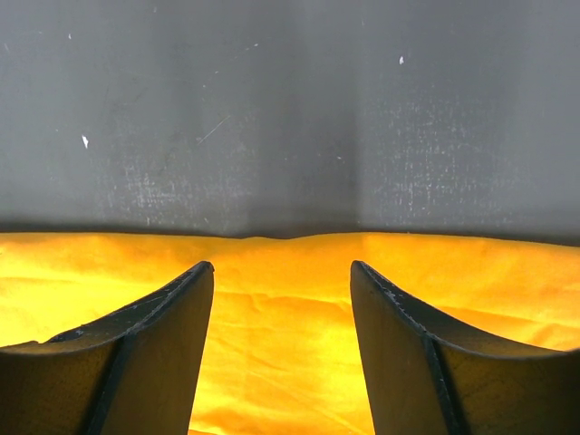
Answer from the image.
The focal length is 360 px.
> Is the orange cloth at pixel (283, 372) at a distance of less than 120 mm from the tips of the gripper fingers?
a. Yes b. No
a
